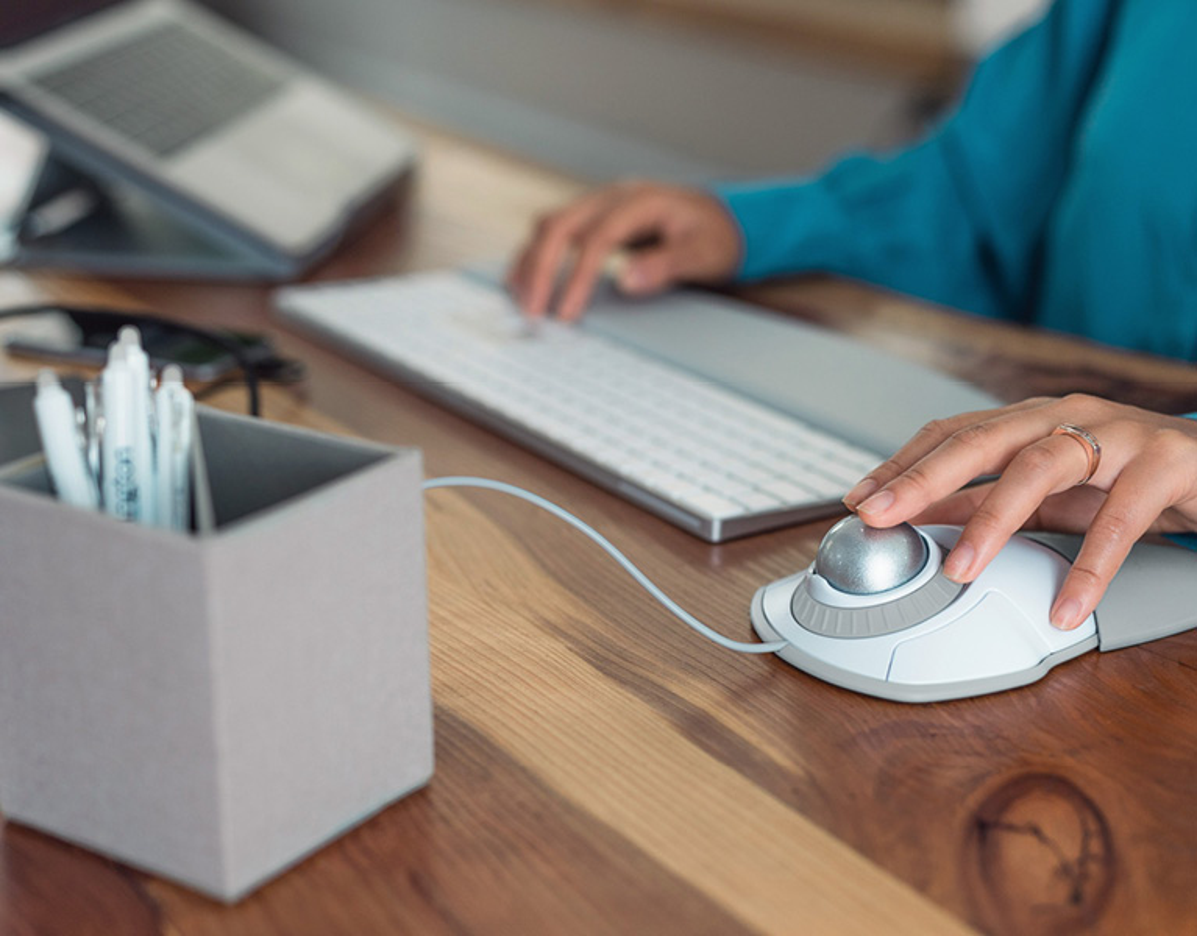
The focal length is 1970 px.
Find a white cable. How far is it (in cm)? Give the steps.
Location: (614, 556)
Edge pixels: (429, 478), (773, 652)
Apparent span = √((773 − 429)² + (652 − 478)²) = 386 px
Physical span ≈ 13.2 cm
Depth = focal length × physical span / apparent span = 1970 × 13.2 / 386 = 67.4 cm
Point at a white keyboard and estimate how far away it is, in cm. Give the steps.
Location: (590, 404)
Edge pixels: (281, 292), (838, 498)
Apparent span = √((838 − 281)² + (498 − 292)²) = 594 px
Physical span ≈ 25.8 cm
Depth = focal length × physical span / apparent span = 1970 × 25.8 / 594 = 85.6 cm
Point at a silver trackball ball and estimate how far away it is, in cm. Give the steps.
Location: (870, 557)
Edge pixels: (815, 560), (929, 553)
Apparent span = √((929 − 815)² + (560 − 553)²) = 114 px
Physical span ≈ 3.7 cm
Depth = focal length × physical span / apparent span = 1970 × 3.7 / 114 = 63.9 cm
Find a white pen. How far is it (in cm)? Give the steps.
Location: (141, 418)
Edge pixels: (131, 325), (149, 524)
Apparent span = √((149 − 131)² + (524 − 325)²) = 200 px
Physical span ≈ 5.9 cm
Depth = focal length × physical span / apparent span = 1970 × 5.9 / 200 = 58.1 cm
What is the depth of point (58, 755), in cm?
55.7
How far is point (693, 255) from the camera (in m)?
1.080
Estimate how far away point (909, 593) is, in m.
0.643
